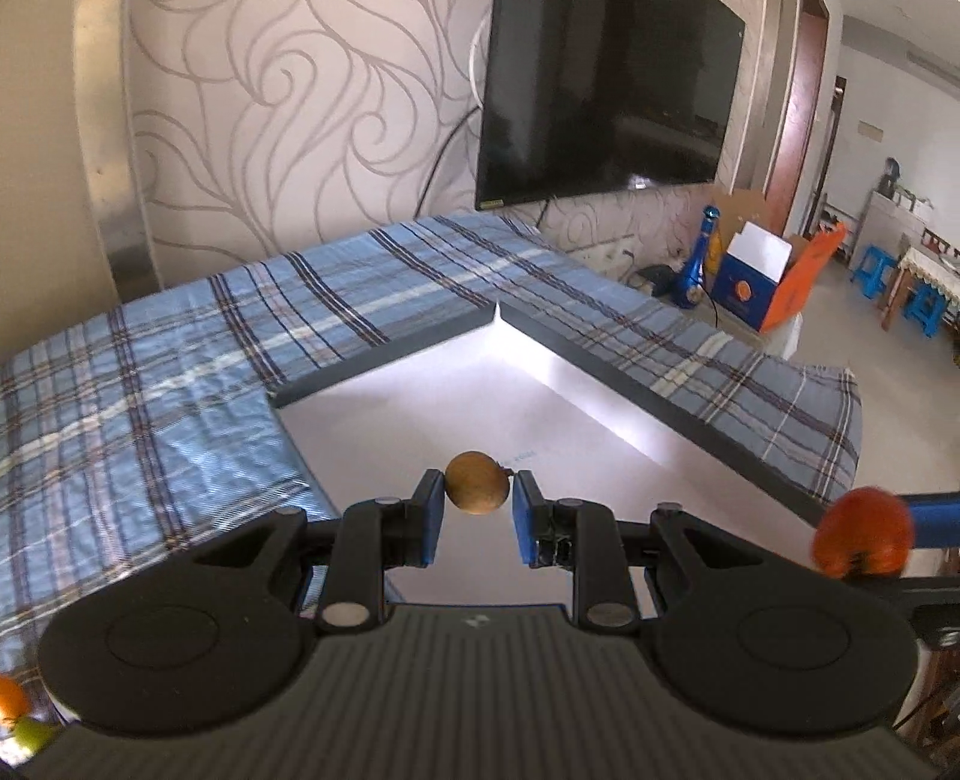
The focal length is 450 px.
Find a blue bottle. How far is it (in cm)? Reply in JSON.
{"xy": [688, 285], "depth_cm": 116.8}
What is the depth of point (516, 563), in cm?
19.9
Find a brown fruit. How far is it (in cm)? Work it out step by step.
Pixel: (478, 483)
Opposite edges: (448, 465), (503, 502)
Size in pixels = sqrt((503 - 448)**2 + (502 - 465)**2) = 66 px
Physical size ~ 2.1 cm
Depth = focal length * physical size / size in pixels = 450 * 2.1 / 66 = 14.3 cm
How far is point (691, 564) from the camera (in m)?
0.067
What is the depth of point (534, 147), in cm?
63.5
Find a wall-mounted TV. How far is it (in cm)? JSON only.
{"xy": [605, 96], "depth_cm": 66.3}
